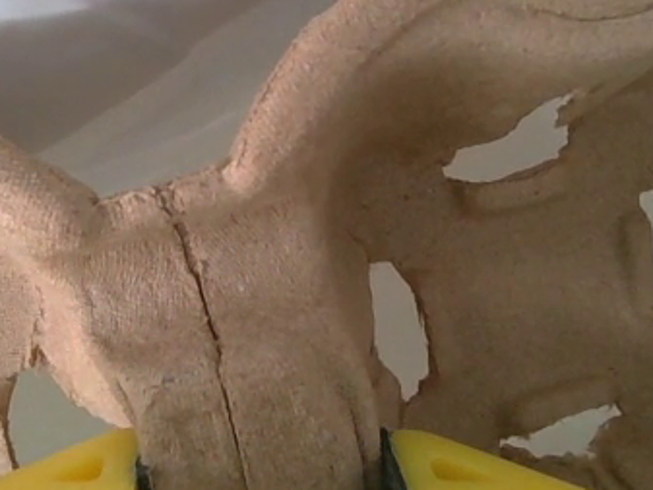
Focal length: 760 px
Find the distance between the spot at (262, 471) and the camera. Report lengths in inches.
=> About 3.2 in from the camera.
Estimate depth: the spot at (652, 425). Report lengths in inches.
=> Depth: 5.0 in.
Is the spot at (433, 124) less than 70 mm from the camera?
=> No.
